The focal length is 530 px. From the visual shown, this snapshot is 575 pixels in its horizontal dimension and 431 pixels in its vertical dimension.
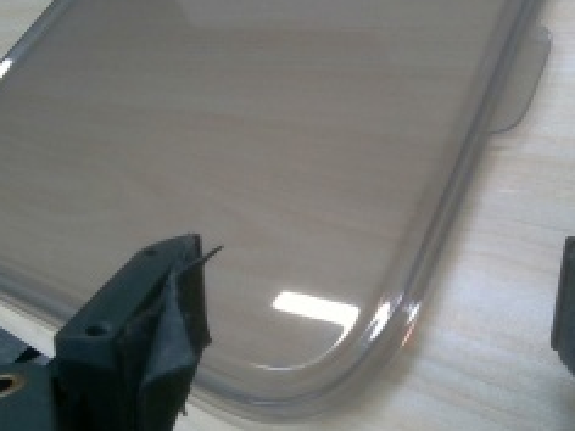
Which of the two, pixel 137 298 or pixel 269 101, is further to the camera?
pixel 269 101

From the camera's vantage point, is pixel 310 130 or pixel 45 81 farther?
pixel 45 81

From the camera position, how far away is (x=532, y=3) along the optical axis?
0.204 metres

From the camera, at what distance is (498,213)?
16.7 centimetres

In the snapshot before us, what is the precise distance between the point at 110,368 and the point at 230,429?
116 millimetres

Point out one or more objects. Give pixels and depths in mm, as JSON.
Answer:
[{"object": "lid", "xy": [218, 122], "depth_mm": 254}]

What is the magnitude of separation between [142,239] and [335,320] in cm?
10.4

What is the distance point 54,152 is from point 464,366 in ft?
0.831

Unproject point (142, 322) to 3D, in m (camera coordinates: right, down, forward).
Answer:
(-0.020, 0.015, 0.074)

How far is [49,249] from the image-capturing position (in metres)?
0.263

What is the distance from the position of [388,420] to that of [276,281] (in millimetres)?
65

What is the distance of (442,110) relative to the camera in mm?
198

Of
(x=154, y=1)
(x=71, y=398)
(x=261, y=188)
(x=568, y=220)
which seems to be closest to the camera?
(x=71, y=398)

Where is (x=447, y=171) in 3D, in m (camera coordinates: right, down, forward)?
(0.056, -0.015, 0.183)

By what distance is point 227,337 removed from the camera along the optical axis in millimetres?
190

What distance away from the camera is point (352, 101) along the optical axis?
221 millimetres

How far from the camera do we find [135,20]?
0.344m

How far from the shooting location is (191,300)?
0.091 metres
